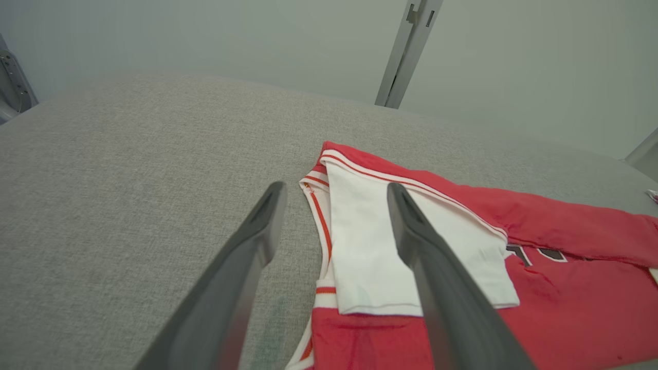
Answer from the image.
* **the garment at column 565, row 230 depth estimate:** 22.8 cm
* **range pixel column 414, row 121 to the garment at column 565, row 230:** 23.0 cm
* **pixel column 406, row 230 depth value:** 8.0 cm
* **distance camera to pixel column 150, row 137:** 24.2 cm
